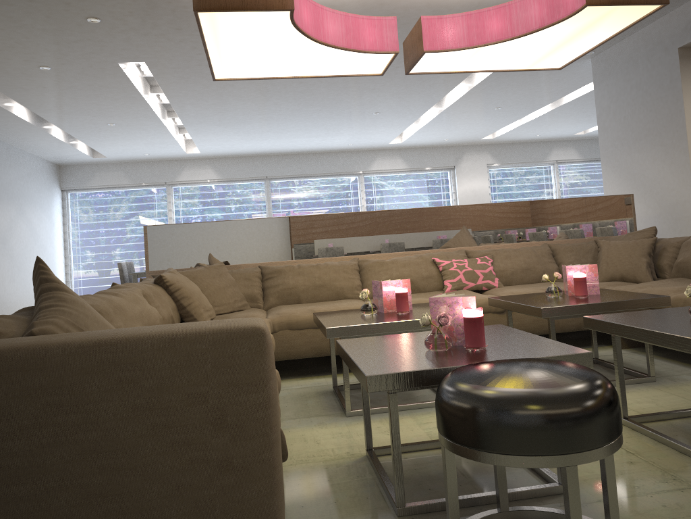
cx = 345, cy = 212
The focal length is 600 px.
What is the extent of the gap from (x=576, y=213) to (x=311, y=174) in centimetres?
678

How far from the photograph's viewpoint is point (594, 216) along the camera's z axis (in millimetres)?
4698

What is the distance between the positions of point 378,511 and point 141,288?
1.59 m

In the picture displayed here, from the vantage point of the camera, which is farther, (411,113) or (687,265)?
(411,113)

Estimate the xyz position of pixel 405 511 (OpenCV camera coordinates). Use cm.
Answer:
(17, 83, 167)

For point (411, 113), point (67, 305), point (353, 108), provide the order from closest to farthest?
point (67, 305)
point (353, 108)
point (411, 113)

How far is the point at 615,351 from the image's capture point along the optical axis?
2.31 metres

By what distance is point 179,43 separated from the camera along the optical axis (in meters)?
4.86

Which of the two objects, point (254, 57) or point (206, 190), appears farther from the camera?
point (206, 190)

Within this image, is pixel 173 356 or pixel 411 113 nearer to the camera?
pixel 173 356

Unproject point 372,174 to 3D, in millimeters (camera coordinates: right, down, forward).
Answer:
(512, -720, 11176)

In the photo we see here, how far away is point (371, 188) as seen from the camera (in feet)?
36.8

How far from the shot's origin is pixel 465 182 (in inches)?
446

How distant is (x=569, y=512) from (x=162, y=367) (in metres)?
0.87

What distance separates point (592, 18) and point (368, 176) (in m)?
8.02

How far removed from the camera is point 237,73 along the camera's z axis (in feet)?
12.5

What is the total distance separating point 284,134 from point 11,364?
26.5 ft

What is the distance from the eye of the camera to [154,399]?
1116 mm

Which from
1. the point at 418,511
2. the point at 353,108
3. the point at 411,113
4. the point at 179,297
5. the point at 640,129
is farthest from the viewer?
the point at 411,113

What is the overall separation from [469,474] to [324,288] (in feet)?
7.12

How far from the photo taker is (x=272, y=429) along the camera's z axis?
1.17m

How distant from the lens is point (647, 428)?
217 centimetres

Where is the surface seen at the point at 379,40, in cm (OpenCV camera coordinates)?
(20, -103, 358)
